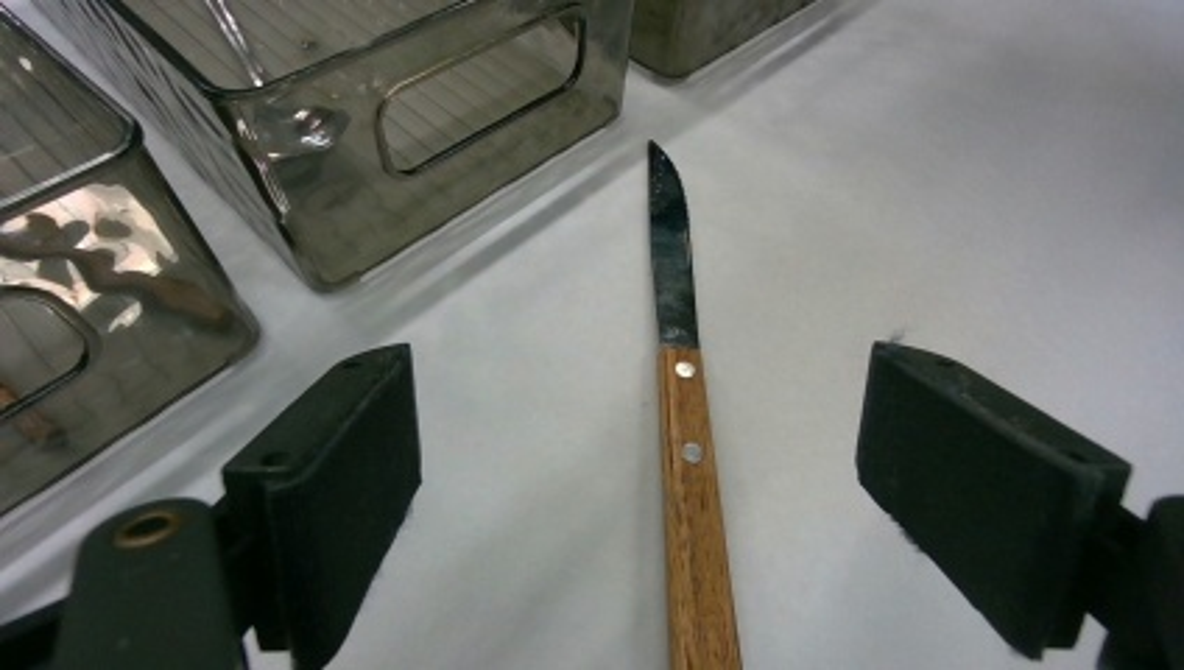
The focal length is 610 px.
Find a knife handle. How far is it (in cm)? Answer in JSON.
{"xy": [705, 640], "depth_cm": 13.6}
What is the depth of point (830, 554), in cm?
16.4
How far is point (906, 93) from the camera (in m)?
0.289
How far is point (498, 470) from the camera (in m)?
0.172
